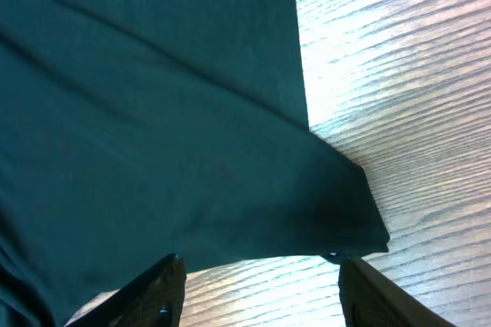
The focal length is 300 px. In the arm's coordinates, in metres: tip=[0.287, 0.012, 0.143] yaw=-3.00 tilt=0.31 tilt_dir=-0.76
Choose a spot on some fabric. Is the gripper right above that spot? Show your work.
Fabric: at (136, 136)
Where the gripper would land: (298, 172)
Gap right in the picture ≈ -0.147 m
Gap up in the picture ≈ 0.025 m
Picture right, in the arm's axes = (cos(yaw), sin(yaw)) = (cos(-3.00), sin(-3.00)) = (-0.990, -0.141)
Picture up, in the arm's axes = (-sin(yaw), cos(yaw)) = (0.141, -0.990)
Move = gap right × picture right + gap up × picture up = -0.147 × (-0.990, -0.141) + 0.025 × (0.141, -0.990) = (0.149, -0.004) m
New position = tip + move = (0.287, 0.012) + (0.149, -0.004) = (0.436, 0.008) m
Distance to move = √(0.149² + (-0.004)²) = 0.149 m
Lined up (within 0.02 m)? 0.149 ≥ 0.02, so no
